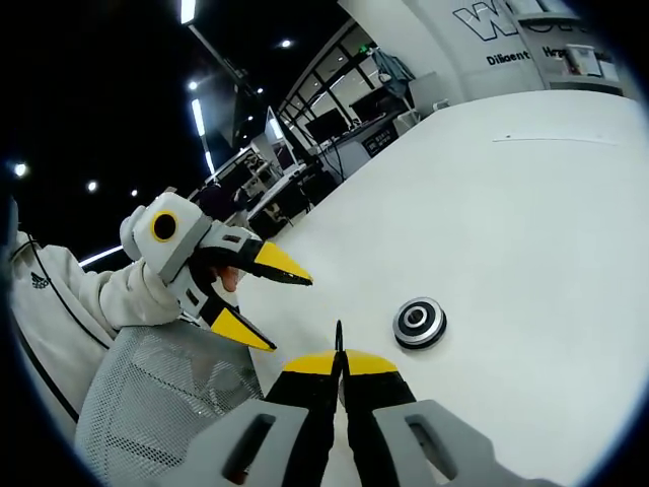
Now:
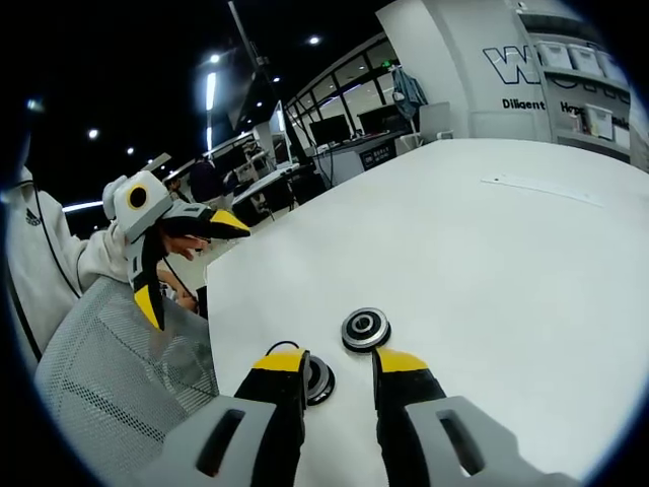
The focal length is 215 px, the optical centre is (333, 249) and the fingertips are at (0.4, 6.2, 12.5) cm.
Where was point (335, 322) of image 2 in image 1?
[385, 319]
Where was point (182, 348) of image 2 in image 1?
[226, 371]
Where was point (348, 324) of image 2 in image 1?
[399, 319]
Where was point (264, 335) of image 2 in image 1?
[310, 345]
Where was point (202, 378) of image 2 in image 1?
[251, 396]
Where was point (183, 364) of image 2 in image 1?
[230, 387]
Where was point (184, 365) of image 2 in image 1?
[231, 388]
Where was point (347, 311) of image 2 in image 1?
[396, 306]
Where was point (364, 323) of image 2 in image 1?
[417, 316]
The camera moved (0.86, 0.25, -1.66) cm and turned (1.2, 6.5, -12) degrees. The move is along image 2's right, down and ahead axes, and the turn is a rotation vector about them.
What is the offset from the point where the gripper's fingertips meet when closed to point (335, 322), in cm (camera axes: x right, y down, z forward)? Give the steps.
In image 1: (385, 319)
Lens distortion: small
Without the rotation = (385, 319) rotated by (-1.2, -6.5, 12) degrees = (344, 329)
Disparity in x = 344 − 335 = 9 px, too small to triangulate
Depth by eye ≈ 21.6 cm
Right of the camera ≈ 0.2 cm
Down from the camera ≈ 7.7 cm
Offset = (right, down, depth) − fingertips = (0.2, 7.7, 21.6) − (0.4, 6.2, 12.5) = (-0.2, 1.5, 9.1) cm
Between the fingers? no
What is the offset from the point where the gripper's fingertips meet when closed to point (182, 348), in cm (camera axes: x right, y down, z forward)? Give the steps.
In image 1: (226, 371)
Lens distortion: too large to triangulate
Depth by eye ≈ 22.2 cm
Right of the camera ≈ -21.3 cm
Down from the camera ≈ 14.0 cm
Offset = (right, down, depth) − fingertips = (-21.3, 14.0, 22.2) − (0.4, 6.2, 12.5) = (-21.7, 7.8, 9.7) cm
Between the fingers? no
